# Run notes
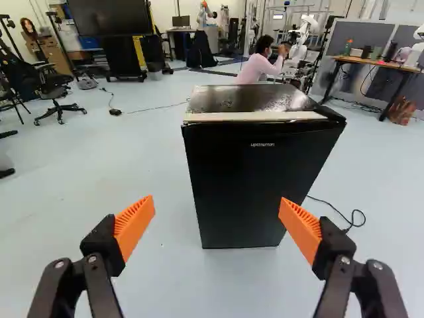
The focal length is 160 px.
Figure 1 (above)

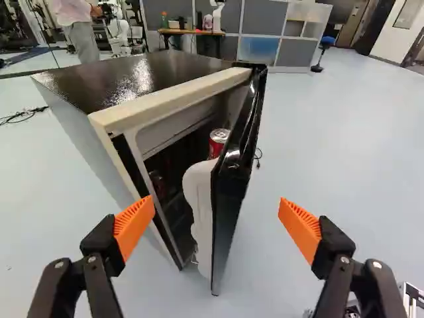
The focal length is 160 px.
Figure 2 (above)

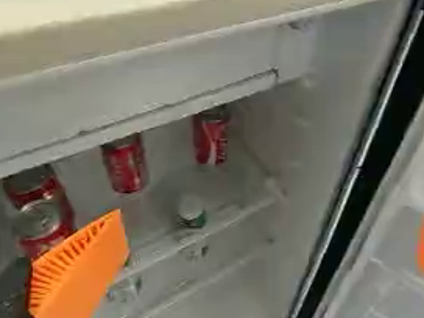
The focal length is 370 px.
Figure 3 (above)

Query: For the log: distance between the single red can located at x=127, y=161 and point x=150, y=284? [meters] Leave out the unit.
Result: 0.26
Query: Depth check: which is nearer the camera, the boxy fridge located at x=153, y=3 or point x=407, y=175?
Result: boxy fridge located at x=153, y=3
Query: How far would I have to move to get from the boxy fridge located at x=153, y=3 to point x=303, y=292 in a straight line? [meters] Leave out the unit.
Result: 0.65
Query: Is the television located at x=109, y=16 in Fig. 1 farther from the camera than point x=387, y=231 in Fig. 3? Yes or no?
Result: Yes
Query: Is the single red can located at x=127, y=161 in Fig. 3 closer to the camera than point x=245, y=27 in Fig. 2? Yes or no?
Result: Yes
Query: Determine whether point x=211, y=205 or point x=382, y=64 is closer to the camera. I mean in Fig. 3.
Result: point x=382, y=64
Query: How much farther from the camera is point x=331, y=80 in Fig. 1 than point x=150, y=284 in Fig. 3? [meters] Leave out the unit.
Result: 1.95
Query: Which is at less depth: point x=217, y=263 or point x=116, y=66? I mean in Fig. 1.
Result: point x=217, y=263
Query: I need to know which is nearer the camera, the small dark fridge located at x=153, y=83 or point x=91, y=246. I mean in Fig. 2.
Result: point x=91, y=246
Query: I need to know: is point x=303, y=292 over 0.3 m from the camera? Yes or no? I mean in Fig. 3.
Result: Yes
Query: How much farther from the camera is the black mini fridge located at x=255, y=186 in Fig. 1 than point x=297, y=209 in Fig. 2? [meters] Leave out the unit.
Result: 0.44
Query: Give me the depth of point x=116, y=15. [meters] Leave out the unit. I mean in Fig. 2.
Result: 1.90
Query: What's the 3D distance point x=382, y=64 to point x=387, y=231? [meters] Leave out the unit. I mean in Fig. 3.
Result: 0.18
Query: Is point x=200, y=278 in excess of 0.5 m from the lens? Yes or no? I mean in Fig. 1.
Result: Yes
